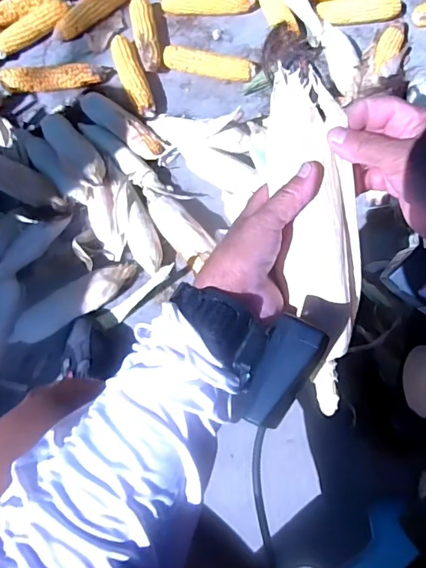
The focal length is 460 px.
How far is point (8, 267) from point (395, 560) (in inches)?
28.24

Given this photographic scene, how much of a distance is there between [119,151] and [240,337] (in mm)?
656

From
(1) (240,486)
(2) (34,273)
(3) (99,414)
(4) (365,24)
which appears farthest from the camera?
(4) (365,24)

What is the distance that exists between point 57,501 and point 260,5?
1.01 m

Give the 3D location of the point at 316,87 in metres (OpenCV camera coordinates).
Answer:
(0.075, -0.144, 0.320)

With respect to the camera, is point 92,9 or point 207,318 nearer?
point 207,318

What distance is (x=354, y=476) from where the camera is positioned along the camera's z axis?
0.71m

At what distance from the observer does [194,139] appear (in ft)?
2.84

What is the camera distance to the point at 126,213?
32.05 inches

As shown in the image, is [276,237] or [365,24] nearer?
[276,237]

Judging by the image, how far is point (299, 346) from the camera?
285mm

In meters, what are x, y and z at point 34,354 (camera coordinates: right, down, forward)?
(-0.300, 0.117, 0.810)

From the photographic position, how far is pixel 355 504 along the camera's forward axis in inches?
27.80

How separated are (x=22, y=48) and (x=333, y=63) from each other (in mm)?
663

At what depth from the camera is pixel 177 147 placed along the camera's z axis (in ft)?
2.87

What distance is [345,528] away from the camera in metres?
0.71

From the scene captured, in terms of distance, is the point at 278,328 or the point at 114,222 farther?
the point at 114,222

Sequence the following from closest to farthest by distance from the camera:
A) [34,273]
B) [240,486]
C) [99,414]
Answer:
1. [99,414]
2. [240,486]
3. [34,273]

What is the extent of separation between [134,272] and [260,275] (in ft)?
1.75

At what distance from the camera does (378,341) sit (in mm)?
735

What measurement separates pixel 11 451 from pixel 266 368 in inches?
7.34

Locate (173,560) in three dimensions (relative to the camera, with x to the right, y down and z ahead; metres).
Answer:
(-0.023, 0.169, 0.298)

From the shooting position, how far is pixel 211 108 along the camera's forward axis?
0.94 meters
